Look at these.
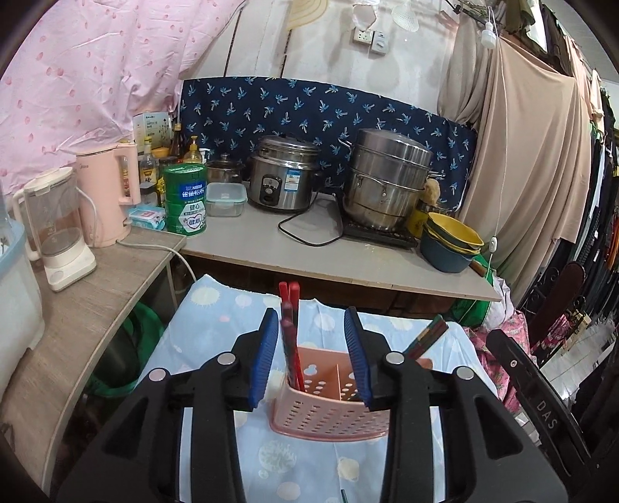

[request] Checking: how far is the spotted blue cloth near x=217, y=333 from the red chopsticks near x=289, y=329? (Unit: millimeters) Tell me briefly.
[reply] Best guess: 300 mm.
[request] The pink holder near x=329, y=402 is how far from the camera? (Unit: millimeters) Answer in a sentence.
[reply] It's about 200 mm away.
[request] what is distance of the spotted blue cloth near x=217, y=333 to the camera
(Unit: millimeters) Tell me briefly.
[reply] Approximately 387 mm.
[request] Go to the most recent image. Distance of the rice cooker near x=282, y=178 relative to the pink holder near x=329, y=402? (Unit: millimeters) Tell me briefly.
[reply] 700 mm or so.
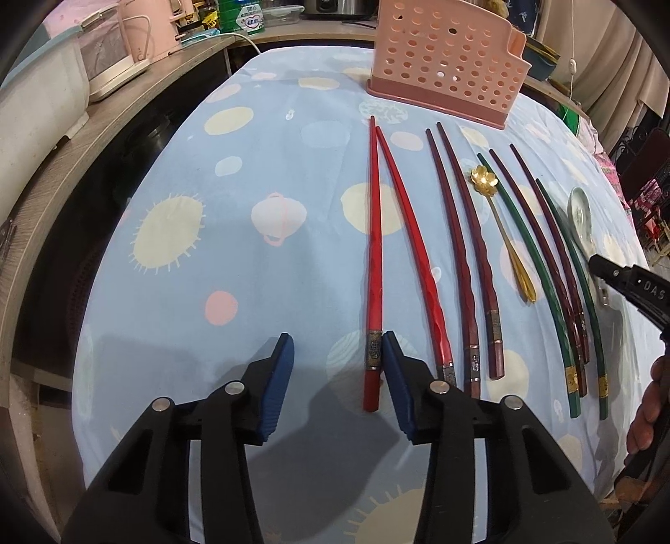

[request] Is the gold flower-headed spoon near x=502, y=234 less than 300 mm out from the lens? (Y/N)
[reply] Y.
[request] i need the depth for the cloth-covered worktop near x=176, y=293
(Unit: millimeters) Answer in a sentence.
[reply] That's 131 mm.
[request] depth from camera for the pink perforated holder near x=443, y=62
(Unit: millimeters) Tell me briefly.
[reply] 190 mm from the camera.
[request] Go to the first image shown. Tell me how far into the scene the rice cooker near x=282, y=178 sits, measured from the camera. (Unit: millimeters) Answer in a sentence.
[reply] Its depth is about 769 mm.
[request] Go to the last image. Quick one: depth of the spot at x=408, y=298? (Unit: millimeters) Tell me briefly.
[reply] 136 mm or so.
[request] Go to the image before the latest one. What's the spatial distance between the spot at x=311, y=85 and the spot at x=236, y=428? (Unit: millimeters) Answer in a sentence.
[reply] My estimate is 1121 mm.
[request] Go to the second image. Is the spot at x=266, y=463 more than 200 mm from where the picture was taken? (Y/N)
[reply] N.
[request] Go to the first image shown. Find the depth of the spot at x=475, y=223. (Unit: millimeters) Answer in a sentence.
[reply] That's 977 mm.
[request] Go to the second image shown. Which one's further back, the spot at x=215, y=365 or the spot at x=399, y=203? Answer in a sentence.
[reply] That would be the spot at x=399, y=203.
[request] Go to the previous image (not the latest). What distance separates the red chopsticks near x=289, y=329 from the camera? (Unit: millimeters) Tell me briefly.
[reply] Approximately 148 mm.
